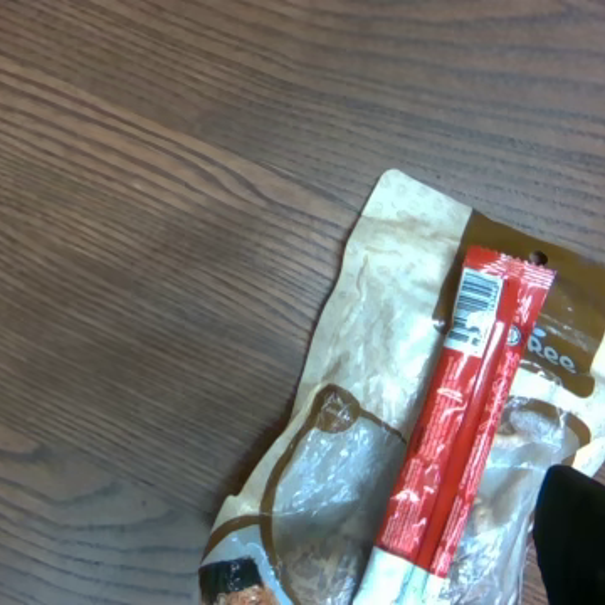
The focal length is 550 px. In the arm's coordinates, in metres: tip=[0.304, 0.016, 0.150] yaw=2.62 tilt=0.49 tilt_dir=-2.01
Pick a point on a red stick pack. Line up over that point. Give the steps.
Red stick pack: pixel (505, 284)
Where the gripper would land: (253, 388)
Gap right in the image ≈ 0.099 m
Gap up in the image ≈ 0.047 m
Image right, in the arm's axes = (cos(yaw), sin(yaw)) = (cos(2.62), sin(2.62)) = (-0.867, 0.498)
Image up, in the arm's axes = (-sin(yaw), cos(yaw)) = (-0.498, -0.867)
Move = gap right × image right + gap up × image up = 0.099 × (-0.867, 0.498) + 0.047 × (-0.498, -0.867) = (-0.109, 0.009) m
Target = tip + move = (0.304, 0.016) + (-0.109, 0.009) = (0.195, 0.025) m
Distance to move = √((-0.109)² + 0.009²) = 0.109 m
Lined up already (within 0.02 m)? 0.109 ≥ 0.02, so no
